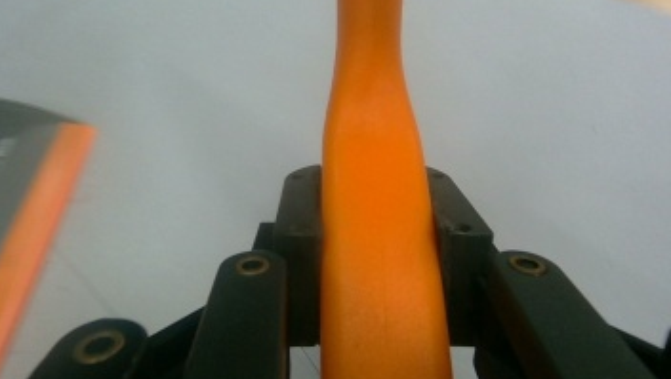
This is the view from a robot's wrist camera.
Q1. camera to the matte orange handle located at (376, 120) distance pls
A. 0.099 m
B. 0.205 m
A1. A

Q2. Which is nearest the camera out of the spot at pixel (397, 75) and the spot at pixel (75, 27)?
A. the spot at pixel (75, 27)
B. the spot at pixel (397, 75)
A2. B

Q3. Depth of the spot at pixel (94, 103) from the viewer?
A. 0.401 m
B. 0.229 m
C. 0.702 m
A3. B

